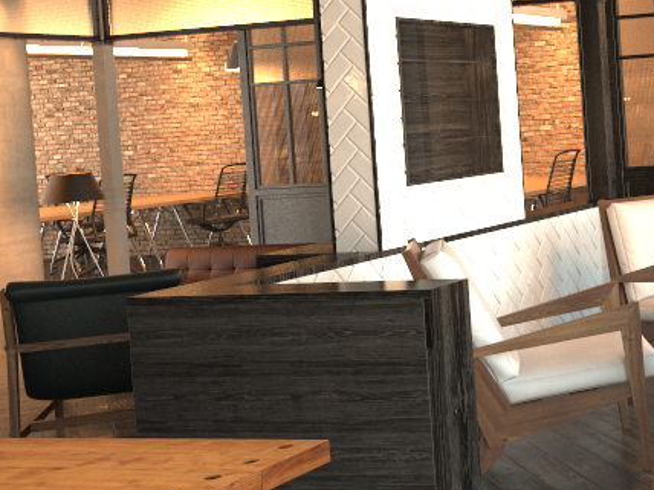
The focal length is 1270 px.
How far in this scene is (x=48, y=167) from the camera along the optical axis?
17.7 m

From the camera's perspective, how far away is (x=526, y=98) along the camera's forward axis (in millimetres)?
13941

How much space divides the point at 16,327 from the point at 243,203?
9013mm

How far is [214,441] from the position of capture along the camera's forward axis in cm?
268

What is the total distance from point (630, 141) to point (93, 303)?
14.4ft

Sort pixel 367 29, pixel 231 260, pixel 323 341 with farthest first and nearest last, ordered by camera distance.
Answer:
pixel 231 260 > pixel 367 29 > pixel 323 341

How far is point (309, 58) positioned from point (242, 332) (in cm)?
641

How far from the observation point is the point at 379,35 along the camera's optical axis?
19.1 ft

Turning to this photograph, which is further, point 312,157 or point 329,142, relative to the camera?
point 312,157

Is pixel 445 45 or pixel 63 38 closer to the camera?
pixel 445 45

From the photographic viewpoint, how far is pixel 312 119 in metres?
10.9

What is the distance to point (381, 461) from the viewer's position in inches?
177

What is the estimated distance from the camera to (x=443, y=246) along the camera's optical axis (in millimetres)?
5215

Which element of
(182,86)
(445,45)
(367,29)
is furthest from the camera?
(182,86)

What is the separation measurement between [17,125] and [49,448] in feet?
24.9

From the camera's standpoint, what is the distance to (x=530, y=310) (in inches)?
214

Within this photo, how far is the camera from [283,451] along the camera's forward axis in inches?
99.2

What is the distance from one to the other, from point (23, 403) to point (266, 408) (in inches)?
138

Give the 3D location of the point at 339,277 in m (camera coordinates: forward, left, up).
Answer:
(5.58, -0.06, -0.13)

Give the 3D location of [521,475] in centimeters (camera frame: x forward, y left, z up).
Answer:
(501, -72, -89)

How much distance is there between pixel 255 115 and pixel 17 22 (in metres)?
1.97

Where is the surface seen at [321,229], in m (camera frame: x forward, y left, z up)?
(11.01, 0.02, 0.12)

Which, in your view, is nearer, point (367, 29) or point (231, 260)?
point (367, 29)
